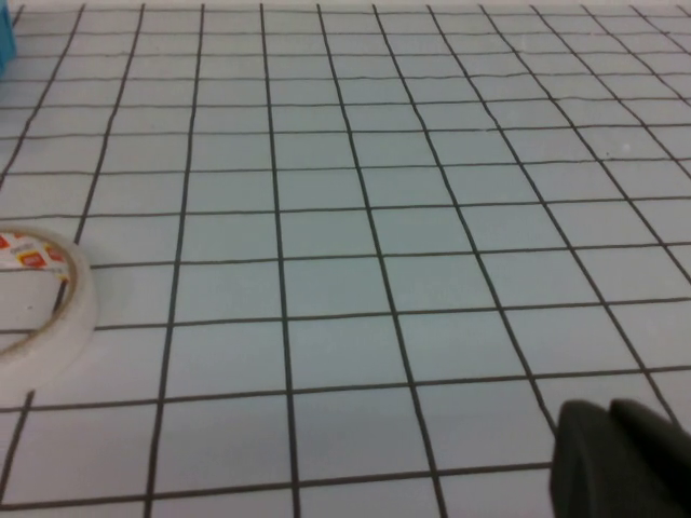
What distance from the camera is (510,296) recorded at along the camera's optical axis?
30.2cm

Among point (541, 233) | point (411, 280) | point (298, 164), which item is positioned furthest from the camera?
point (298, 164)

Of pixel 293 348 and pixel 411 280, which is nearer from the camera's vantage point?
pixel 293 348

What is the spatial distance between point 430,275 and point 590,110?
0.221 m

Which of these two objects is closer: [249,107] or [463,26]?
[249,107]

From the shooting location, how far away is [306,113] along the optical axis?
1.394 ft

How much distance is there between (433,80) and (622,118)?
13.1 centimetres

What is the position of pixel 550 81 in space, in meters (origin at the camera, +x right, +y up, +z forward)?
(0.157, 0.136, 0.483)

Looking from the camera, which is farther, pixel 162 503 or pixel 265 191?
pixel 265 191

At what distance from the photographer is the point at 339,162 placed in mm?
384

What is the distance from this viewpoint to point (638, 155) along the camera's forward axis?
0.409 m

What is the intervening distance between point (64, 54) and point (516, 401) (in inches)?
15.65

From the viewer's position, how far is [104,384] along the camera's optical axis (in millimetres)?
251

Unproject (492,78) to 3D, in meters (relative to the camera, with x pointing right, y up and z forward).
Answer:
(0.114, 0.138, 0.482)

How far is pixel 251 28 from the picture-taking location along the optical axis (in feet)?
1.723

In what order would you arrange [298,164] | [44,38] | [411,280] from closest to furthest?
[411,280] < [298,164] < [44,38]

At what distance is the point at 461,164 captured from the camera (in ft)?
1.276

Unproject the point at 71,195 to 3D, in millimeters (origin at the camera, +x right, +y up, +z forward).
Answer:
(-138, 37, 343)

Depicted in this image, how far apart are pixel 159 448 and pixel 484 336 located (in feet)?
0.460

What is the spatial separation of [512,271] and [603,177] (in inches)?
4.55

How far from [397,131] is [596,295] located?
0.552 feet

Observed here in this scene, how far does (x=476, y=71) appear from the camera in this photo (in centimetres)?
48.8

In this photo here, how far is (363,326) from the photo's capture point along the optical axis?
282 mm
